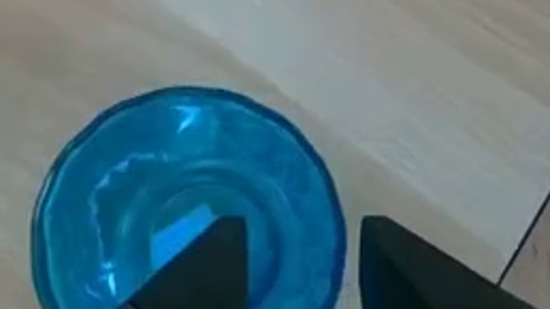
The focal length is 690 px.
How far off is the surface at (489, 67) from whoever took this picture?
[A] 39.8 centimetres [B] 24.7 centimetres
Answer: B
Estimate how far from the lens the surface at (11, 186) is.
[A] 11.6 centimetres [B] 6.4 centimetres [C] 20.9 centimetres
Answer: C
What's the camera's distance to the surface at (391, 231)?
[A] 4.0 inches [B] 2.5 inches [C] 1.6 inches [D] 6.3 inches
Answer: A
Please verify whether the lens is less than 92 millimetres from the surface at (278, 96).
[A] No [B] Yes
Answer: A
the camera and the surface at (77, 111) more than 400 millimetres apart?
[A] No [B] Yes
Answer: A
